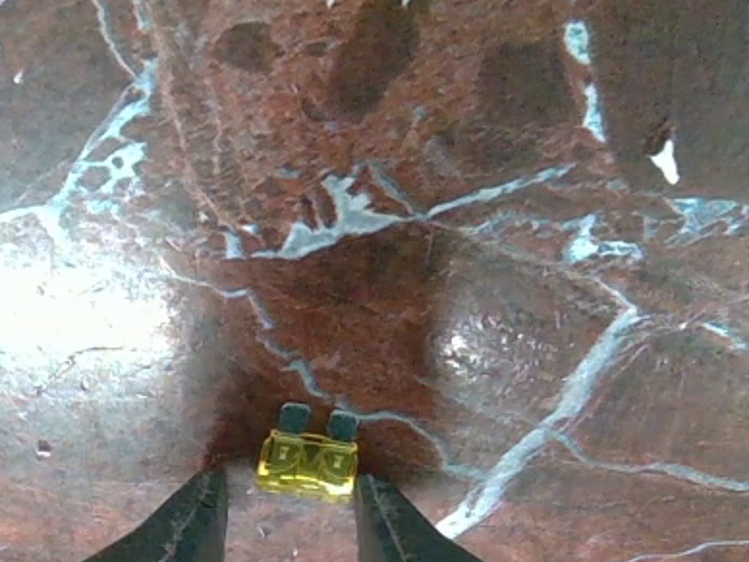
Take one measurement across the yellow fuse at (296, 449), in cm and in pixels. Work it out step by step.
Actual span: about 1.8 cm
Opposite edges: (263, 444), (356, 459)
Apparent span = sqrt((356 - 263)^2 + (459 - 444)^2) = 94 px
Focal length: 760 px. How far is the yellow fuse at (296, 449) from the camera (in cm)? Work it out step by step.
Distance from the camera = focal length * actual span / apparent span = 760 * 1.8 / 94 = 14.6 cm
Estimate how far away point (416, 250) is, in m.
0.123
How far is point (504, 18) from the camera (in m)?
0.105
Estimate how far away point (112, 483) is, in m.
0.150
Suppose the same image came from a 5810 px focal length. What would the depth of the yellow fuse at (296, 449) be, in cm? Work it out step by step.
Distance from the camera = focal length * actual span / apparent span = 5810 * 1.8 / 94 = 111.3 cm
